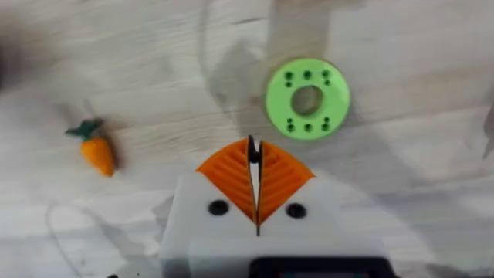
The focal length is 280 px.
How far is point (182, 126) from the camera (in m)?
0.344
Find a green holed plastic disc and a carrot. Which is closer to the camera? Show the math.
Green holed plastic disc: at (304, 72), depth ≈ 29.7 cm
Carrot: at (96, 153), depth ≈ 33.7 cm
Depths: 29.7 < 33.7
Closer to the camera: green holed plastic disc
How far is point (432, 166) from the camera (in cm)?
34.0
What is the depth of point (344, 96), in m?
0.298
